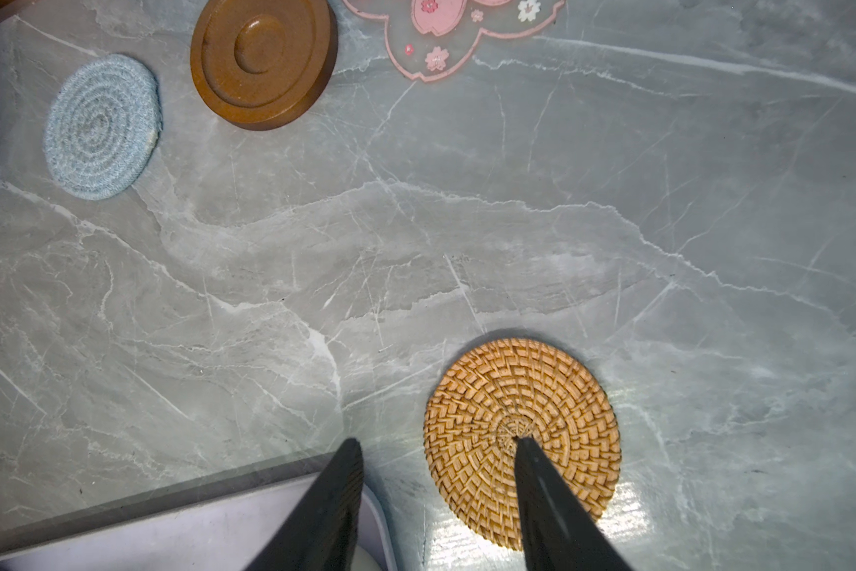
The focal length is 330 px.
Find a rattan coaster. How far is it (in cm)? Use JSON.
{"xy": [516, 388], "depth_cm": 19.2}
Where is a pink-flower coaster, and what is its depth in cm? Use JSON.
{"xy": [437, 13], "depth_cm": 22.1}
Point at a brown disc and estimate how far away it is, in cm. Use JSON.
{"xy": [263, 57], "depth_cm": 23.7}
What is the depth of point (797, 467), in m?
0.170
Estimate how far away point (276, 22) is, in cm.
23.6
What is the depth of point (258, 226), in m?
0.234
